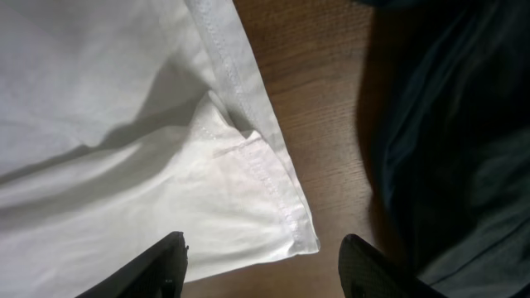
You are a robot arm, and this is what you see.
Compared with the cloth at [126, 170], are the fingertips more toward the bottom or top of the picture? Bottom.
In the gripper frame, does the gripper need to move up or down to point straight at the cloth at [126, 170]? Down.
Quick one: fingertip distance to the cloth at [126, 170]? 15.0 cm.
